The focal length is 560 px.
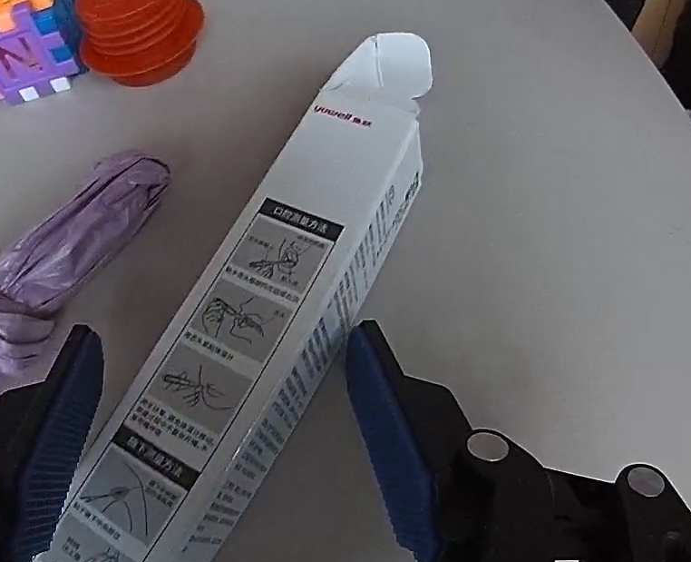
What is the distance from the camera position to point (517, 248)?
0.474 ft

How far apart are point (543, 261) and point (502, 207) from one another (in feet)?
0.06

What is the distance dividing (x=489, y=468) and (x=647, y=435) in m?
0.07

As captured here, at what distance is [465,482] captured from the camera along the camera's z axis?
7.7cm

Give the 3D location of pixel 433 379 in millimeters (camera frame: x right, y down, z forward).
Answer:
(21, 23, 130)

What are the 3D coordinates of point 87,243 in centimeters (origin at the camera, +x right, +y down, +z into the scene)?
(-6.2, -0.8, 12.6)

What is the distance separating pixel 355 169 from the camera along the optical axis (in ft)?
0.40

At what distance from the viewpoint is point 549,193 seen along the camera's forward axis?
0.496 ft

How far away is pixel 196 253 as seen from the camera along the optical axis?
145mm

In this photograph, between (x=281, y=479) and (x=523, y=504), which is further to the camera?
(x=281, y=479)

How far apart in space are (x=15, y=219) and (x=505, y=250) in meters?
0.14

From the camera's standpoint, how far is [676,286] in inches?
5.43

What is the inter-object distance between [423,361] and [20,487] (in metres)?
0.09

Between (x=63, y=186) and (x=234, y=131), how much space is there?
5.7 cm

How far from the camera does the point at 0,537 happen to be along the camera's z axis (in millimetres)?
56

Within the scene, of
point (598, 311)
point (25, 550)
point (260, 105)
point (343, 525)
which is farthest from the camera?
point (260, 105)

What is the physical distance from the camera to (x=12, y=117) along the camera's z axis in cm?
17.2

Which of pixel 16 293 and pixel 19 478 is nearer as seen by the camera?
pixel 19 478

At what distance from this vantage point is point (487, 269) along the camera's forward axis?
14.2 centimetres

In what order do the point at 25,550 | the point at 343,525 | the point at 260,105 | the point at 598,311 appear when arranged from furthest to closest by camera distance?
1. the point at 260,105
2. the point at 598,311
3. the point at 343,525
4. the point at 25,550

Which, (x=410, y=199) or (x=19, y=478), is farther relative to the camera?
(x=410, y=199)

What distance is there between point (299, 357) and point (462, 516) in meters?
0.05

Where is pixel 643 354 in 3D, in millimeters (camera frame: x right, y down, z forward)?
(78, 21, 130)
